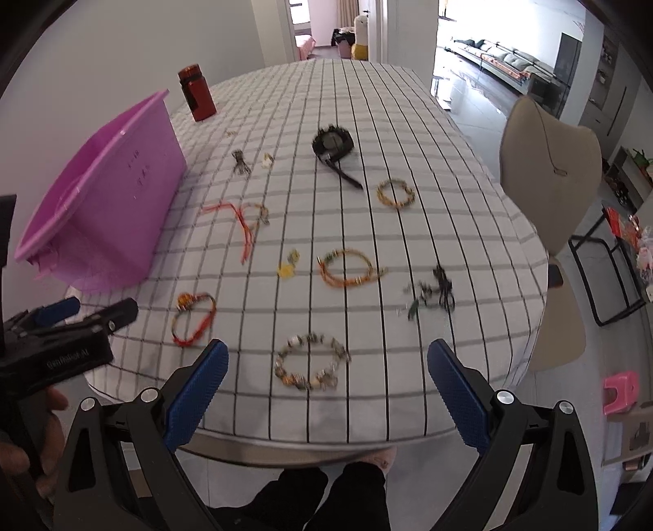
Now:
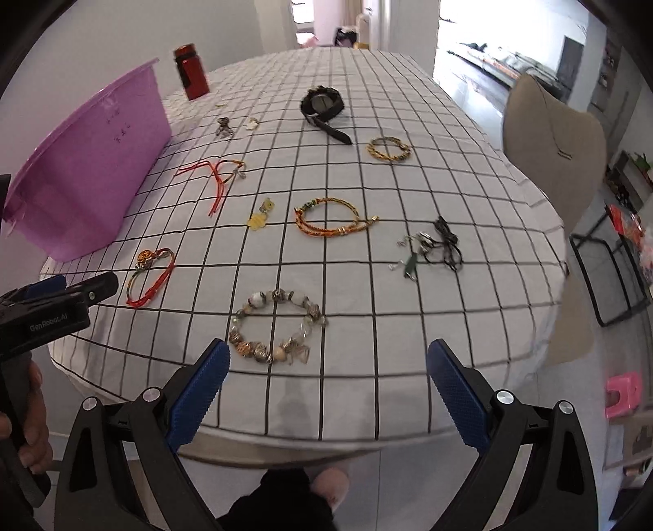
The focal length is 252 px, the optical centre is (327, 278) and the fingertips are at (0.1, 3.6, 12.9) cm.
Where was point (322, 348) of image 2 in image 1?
[347, 378]
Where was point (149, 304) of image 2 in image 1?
[197, 343]
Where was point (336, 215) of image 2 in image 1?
[353, 266]
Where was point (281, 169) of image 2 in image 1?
[301, 216]
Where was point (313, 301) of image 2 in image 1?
[339, 341]
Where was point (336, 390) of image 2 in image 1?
[358, 408]
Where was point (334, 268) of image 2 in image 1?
[353, 314]
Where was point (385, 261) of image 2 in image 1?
[393, 305]
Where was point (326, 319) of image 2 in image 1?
[350, 356]
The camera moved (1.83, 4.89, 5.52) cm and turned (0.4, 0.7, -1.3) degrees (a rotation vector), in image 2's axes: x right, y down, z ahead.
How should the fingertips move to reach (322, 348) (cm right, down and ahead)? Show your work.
Same point in image 1: (347, 378)
Lens distortion: too large to triangulate
Depth ~ 17.9 cm
Right of the camera = (x - centre x) * depth / focal length = (322 - 327) * 17.9 / 252 = -0.4 cm
Down from the camera = (y - centre y) * depth / focal length = (348 - 278) * 17.9 / 252 = 5.0 cm
From the fingertips = (right, down, depth) - fingertips = (-0.4, 5.0, 17.9) - (0.1, 3.6, 12.9) = (-0.5, 1.4, 5.0) cm
Would the fingertips close on that exact spot? no
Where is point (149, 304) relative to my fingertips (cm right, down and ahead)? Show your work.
Same point in image 1: (197, 343)
Lens distortion: too large to triangulate
Depth ~ 20.3 cm
Right of the camera ~ -17.7 cm
Down from the camera ~ 2.6 cm
From the fingertips = (right, down, depth) - fingertips = (-17.7, 2.6, 20.3) - (0.1, 3.6, 12.9) = (-17.8, -1.0, 7.4) cm
Would the fingertips close on that exact spot? no
